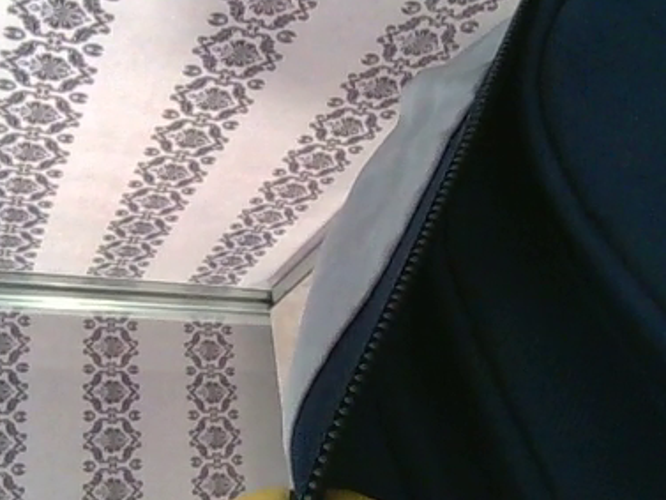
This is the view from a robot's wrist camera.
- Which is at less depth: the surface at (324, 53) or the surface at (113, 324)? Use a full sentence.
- Between the surface at (324, 53) and the surface at (113, 324), the one that comes first in depth is the surface at (324, 53).
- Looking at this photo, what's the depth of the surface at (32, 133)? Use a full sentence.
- From where the picture was taken, the surface at (32, 133) is about 23.5 inches away.
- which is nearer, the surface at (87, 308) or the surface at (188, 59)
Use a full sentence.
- Of the surface at (87, 308) and the surface at (188, 59), nearest the camera position is the surface at (188, 59).
